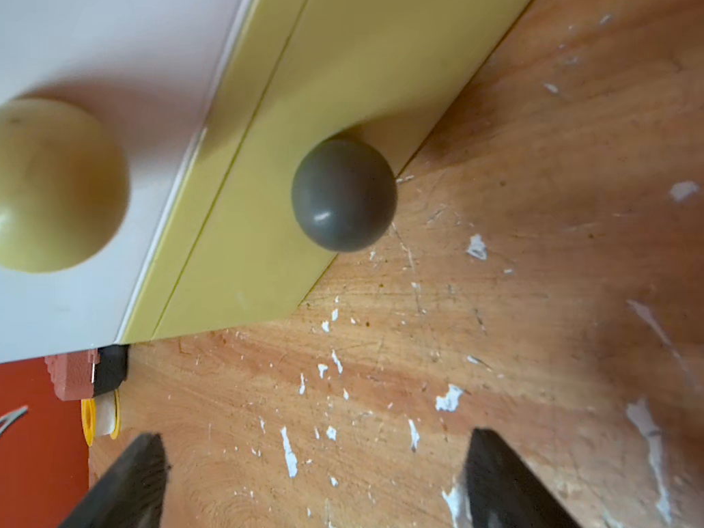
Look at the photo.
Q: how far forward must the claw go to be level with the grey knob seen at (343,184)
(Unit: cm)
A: Roughly 4.2cm.
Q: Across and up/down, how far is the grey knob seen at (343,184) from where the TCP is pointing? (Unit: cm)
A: I'd say 0.5cm right and 3.9cm up.
